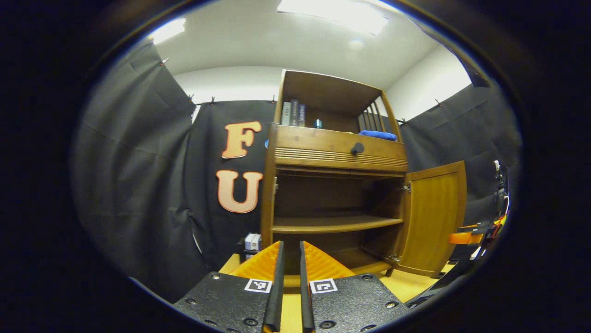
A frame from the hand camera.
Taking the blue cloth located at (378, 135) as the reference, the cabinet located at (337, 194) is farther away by 24.1 cm.
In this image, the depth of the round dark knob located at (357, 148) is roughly 44.1 cm.
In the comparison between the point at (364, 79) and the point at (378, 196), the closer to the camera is the point at (378, 196).
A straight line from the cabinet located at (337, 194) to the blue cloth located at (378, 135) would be 41.9 cm long.
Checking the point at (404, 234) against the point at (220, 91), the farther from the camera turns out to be the point at (220, 91).
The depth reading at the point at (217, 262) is 79.9 cm.
